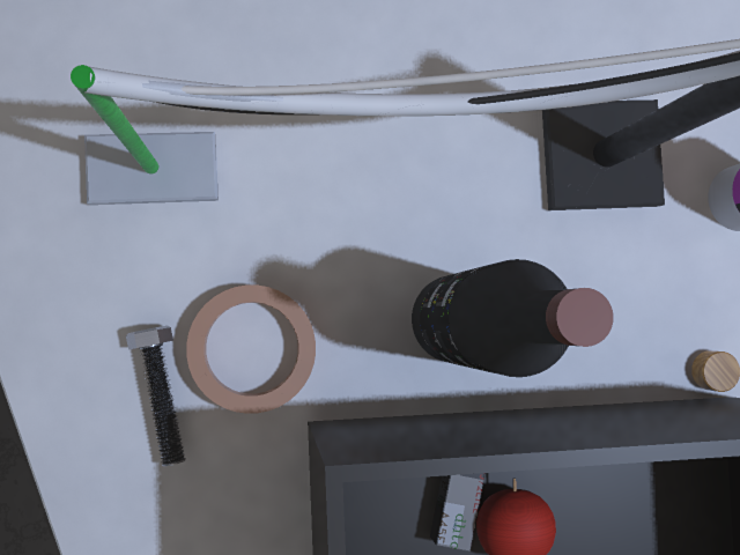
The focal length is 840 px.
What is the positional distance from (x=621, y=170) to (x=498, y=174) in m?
0.107

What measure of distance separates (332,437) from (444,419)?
0.117 meters

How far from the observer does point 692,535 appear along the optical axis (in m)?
0.736

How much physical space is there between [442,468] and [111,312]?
1.089ft

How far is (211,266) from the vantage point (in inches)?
27.61

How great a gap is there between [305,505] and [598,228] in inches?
13.75

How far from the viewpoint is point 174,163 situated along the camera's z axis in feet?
2.255

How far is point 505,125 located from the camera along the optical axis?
0.738m

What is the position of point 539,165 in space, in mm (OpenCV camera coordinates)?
(149, -98, 740)

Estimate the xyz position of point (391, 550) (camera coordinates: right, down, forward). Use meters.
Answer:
(0.018, 0.229, 0.704)

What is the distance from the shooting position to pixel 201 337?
67.4 centimetres

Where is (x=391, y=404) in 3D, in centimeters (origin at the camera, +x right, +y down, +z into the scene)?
(1.8, 10.8, 71.3)

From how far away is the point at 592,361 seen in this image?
73.6 centimetres

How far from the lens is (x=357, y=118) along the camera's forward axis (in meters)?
0.723

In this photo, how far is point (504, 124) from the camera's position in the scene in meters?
0.738

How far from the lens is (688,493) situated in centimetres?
73.7

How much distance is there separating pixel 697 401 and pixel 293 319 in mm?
356
